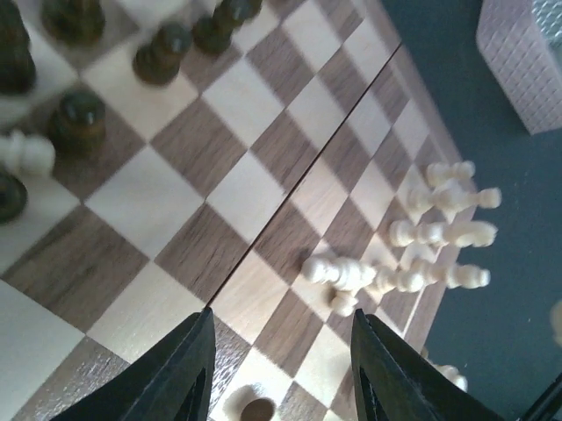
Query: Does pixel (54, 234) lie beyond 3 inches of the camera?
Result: yes
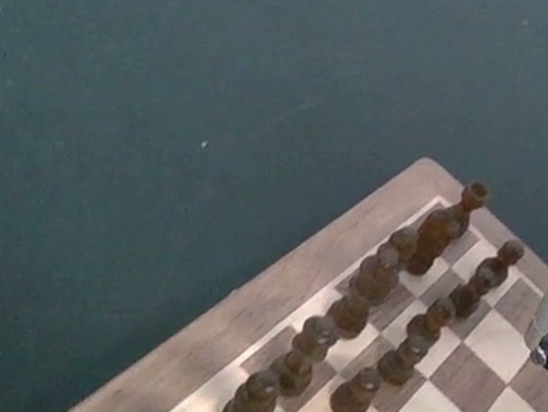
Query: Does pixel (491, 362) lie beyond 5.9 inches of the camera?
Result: yes
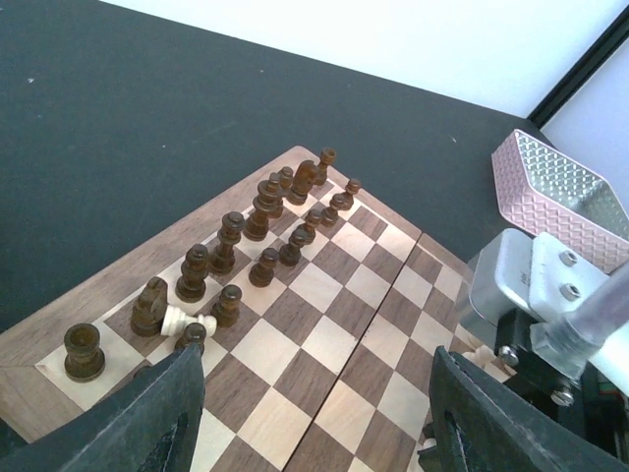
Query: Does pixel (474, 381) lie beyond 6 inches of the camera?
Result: no
